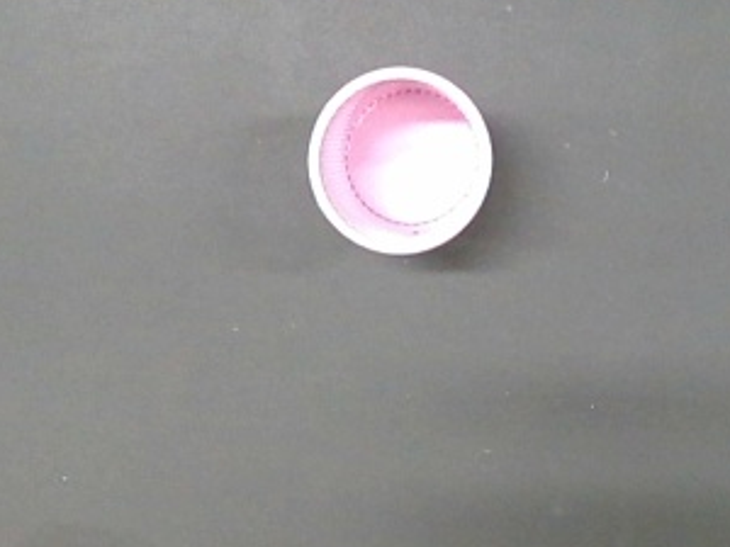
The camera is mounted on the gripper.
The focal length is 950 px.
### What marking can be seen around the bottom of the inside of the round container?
A ring of small dark dashes

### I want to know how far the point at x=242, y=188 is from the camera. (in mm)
577

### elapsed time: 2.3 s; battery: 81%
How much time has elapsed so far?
The elapsed time is 2.3 seconds.

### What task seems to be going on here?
No action is plain to see, but the camera may be lining up over the round container to pick it up.

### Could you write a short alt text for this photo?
A round pink container with a pale rim, seen from above on a plain dark grey surface.

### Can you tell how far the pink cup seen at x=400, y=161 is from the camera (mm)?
553

